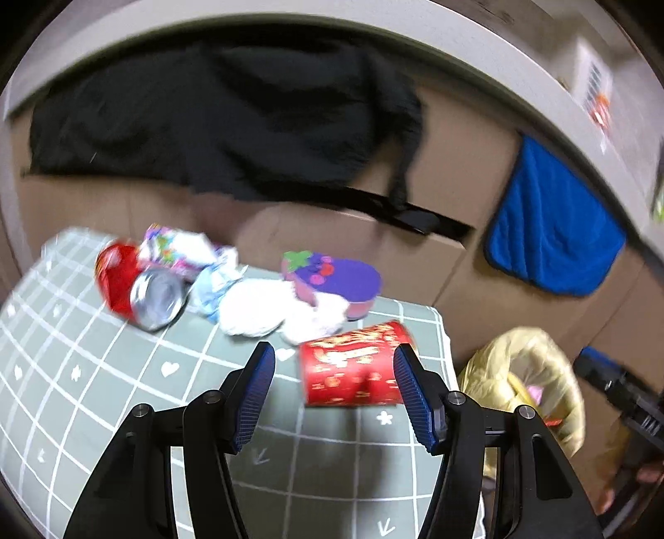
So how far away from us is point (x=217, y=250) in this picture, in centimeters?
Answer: I'd say 27.0 cm.
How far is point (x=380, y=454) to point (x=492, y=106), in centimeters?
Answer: I'd say 33.7 cm.
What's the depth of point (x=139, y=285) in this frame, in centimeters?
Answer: Depth: 17.4 cm.
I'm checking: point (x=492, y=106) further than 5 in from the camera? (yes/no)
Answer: Yes
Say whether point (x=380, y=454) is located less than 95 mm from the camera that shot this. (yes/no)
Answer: No
